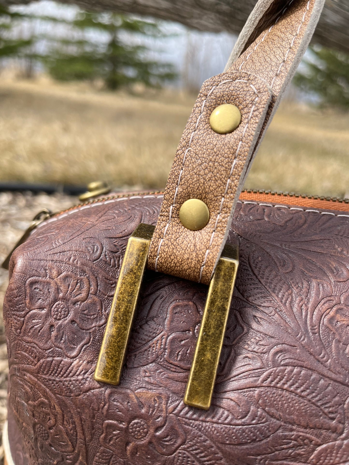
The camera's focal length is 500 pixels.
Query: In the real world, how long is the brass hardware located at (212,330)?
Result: I'd say 0.048 m.
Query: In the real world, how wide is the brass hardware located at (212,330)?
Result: My estimate is 0.007 m.
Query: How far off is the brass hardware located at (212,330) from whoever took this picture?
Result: Looks like 0.146 m.
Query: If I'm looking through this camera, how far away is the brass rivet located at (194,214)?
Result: Roughly 0.145 m.
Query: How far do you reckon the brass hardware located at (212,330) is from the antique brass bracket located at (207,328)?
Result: Around 0.002 m.
